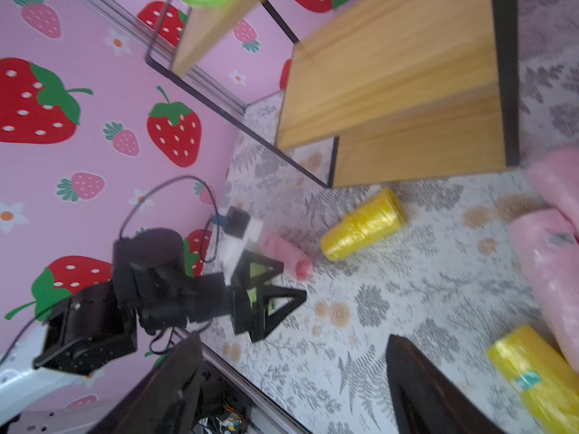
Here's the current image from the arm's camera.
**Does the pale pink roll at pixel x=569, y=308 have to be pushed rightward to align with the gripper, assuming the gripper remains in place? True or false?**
False

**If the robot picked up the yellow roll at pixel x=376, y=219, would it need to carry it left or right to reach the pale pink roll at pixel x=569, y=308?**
Right

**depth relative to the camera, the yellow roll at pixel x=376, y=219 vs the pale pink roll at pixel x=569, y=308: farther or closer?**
Farther

